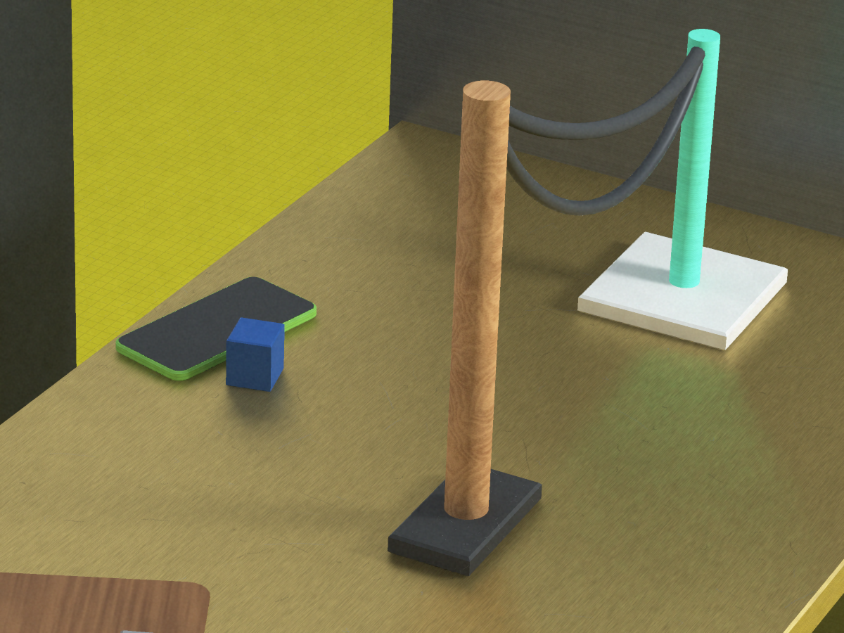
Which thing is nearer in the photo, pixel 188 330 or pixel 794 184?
pixel 188 330

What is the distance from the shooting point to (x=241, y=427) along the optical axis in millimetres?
2426

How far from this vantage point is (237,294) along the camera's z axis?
2.580 m

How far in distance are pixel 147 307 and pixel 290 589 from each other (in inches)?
65.95

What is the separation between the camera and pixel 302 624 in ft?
7.265

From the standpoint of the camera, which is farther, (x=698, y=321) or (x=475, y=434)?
(x=698, y=321)

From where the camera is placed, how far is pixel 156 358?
98.10 inches

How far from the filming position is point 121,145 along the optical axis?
4.257 m

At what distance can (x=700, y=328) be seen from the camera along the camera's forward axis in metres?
2.548

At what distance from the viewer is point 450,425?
89.68 inches

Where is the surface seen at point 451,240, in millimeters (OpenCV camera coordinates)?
(23, -58, 2686)

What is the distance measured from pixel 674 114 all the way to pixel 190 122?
1.884m

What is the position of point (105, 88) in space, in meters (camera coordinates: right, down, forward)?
(-0.400, -0.289, 4.399)

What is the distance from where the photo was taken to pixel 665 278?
261.3 cm

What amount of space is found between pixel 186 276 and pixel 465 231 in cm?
178.6

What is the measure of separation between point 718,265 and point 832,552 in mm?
380

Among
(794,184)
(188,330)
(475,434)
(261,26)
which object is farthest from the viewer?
(261,26)
